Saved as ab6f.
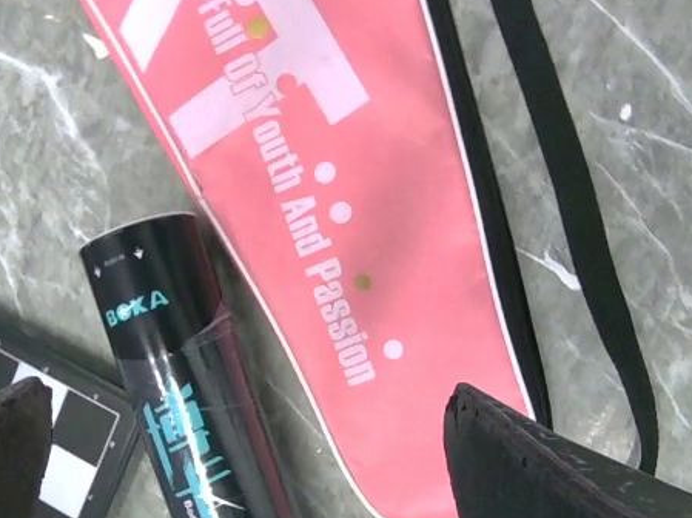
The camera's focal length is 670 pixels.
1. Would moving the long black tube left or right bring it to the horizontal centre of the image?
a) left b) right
b)
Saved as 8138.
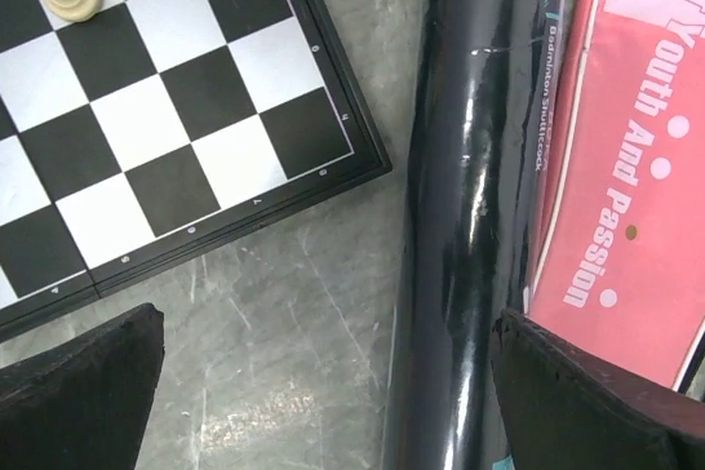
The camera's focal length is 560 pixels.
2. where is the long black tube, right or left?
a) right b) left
a)
